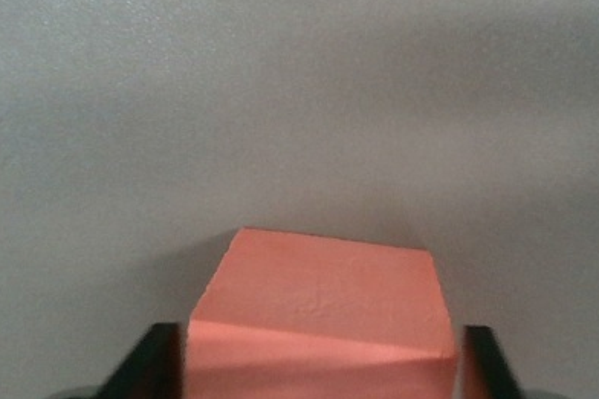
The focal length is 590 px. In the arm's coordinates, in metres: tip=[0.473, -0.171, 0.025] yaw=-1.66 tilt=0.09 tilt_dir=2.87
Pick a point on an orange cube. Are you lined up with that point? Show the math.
Orange cube: at (321, 384)
Spot straight below the gripper: (320, 367)
Error right in the picture ≈ 0.003 m
Error up in the picture ≈ 0.013 m, ignoring height (the point only appears below the landing spot because of the viewpoint)
Picture right, in the arm's axes = (cos(yaw), sin(yaw)) = (cos(-1.66), sin(-1.66)) = (-0.089, -0.996)
Picture up, in the arm's axes = (-sin(yaw), cos(yaw)) = (0.996, -0.089)
Move = error right * picture right + error up * picture up = 0.003 * (-0.089, -0.996) + 0.013 * (0.996, -0.089) = (0.013, -0.004) m
New position = tip + move = (0.473, -0.171) + (0.013, -0.004) = (0.486, -0.175) m
Distance to move = sqrt(0.013^2 + (-0.004)^2) = 0.014 m
Lined up (within 0.02 m)? 0.014 < 0.02, so yes
